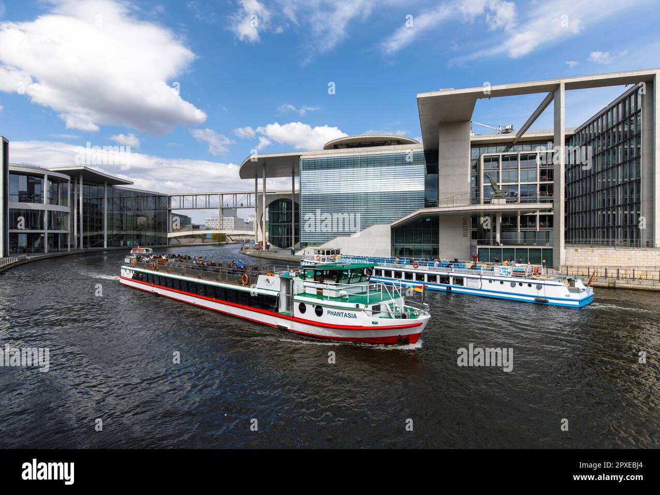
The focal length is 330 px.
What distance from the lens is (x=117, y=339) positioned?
19.6 metres

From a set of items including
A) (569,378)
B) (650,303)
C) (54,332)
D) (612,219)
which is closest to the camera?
(569,378)

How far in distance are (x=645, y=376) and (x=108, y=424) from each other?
2157 centimetres

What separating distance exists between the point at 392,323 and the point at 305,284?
6.12 meters

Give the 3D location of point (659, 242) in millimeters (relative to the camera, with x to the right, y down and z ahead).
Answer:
(40085, -660, 39654)

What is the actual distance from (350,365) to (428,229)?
1835 inches

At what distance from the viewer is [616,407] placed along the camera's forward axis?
11941mm

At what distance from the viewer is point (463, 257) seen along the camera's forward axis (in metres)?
53.4

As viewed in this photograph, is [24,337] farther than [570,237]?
No

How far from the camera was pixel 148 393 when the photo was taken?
13.1 m

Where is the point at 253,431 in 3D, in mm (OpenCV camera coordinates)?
(-2475, 5948, 10668)

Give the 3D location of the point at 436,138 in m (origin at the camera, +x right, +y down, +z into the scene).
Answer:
(19.67, -20.04, 60.28)

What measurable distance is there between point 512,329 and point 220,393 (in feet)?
59.8

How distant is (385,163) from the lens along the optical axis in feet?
213

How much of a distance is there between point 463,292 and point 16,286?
47770mm

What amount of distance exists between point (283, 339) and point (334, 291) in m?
4.23

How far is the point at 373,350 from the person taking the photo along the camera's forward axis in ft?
58.6

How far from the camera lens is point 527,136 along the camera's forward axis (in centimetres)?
6345

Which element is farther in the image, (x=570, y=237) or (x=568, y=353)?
(x=570, y=237)

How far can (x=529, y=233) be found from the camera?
56.9 m

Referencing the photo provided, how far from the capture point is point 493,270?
33370mm

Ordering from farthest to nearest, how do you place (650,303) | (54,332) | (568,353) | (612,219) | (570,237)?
(570,237) → (612,219) → (650,303) → (54,332) → (568,353)

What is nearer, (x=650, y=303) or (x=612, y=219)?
(x=650, y=303)
